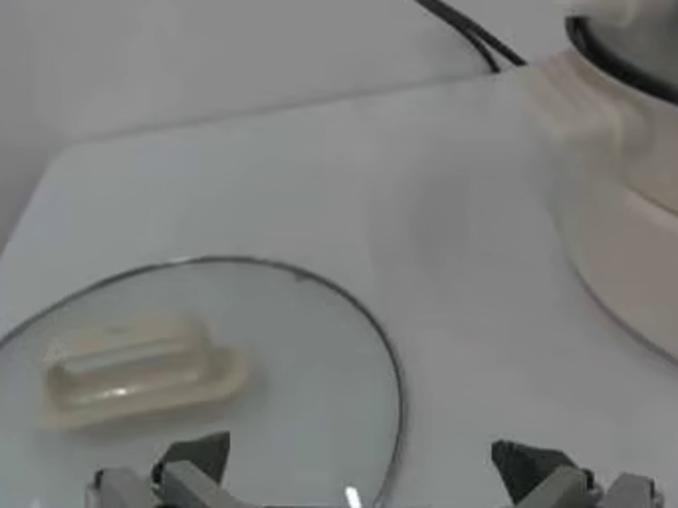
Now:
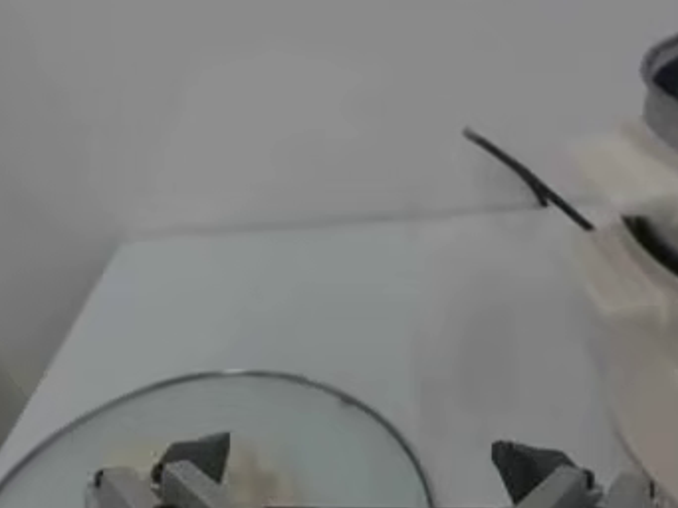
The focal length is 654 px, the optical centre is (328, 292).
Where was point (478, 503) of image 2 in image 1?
[443, 359]
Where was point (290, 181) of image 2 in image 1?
[225, 64]
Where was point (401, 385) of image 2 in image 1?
[358, 257]
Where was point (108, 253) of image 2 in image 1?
[40, 162]
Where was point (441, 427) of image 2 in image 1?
[401, 292]
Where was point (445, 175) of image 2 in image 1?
[389, 44]
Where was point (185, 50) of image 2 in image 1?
out of view
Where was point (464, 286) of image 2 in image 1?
[417, 155]
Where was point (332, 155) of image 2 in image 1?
[267, 31]
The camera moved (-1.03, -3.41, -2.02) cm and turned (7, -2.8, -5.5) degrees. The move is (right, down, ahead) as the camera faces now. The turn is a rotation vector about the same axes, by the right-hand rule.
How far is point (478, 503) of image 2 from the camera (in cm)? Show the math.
Same point in image 1: (443, 359)
Lens distortion: small
Corrected for the turn = (443, 359) rotated by (-7, 2.8, 5.5) degrees = (468, 455)
Parallax in y = 455 - 503 = -48 px
Pixels from centre = 455 - 292 = 163 px
Depth = (focal length · move down - pixels from centre · move ahead) / parallax = (654 · (-3.41) - 163 · (-2.02)) / (-48) = (-2230.14 - (-329.26)) / (-48) = -1900.88 / (-48) = 39.6 cm
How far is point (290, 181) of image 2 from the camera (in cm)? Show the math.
Same point in image 1: (225, 64)
Lens distortion: small
Corrected for the turn = (225, 64) rotated by (-7, 2.8, 5.5) degrees = (278, 144)
Parallax in y = 144 - 181 = -37 px
Pixels from centre = 144 - 292 = -148 px
Depth = (focal length · move down - pixels from centre · move ahead) / parallax = (654 · (-3.41) - (-148) · (-2.02)) / (-37) = (-2230.14 - 298.96) / (-37) = -2529.1 / (-37) = 68.4 cm
